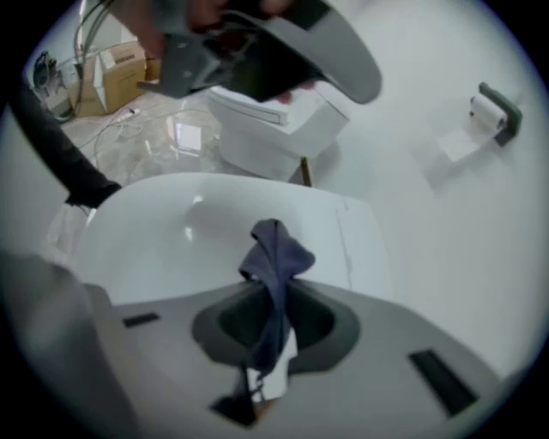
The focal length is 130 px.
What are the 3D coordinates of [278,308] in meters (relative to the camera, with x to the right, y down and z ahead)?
(0.002, 0.077, 0.096)

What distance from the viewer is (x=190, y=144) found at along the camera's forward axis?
752 millimetres

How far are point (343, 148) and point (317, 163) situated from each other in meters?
0.245

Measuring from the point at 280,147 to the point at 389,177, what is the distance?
562mm

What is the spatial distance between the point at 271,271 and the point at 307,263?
3.3 cm

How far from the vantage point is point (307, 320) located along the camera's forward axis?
7.4 cm

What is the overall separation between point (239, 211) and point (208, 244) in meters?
0.070

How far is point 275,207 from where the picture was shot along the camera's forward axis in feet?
0.758

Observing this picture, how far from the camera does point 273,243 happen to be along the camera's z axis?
117 mm

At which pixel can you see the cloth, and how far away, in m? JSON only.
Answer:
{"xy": [275, 253], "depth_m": 0.112}

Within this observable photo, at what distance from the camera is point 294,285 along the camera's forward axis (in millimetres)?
94

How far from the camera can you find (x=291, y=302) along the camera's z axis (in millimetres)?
93

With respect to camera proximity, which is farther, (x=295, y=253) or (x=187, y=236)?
(x=187, y=236)

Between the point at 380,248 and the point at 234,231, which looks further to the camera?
the point at 380,248

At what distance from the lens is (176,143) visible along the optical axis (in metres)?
0.707

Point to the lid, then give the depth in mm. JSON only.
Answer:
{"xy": [164, 235], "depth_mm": 145}

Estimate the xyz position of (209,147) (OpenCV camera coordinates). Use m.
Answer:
(-0.477, -0.505, 0.809)

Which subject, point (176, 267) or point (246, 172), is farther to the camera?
point (246, 172)

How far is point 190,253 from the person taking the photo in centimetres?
15.1
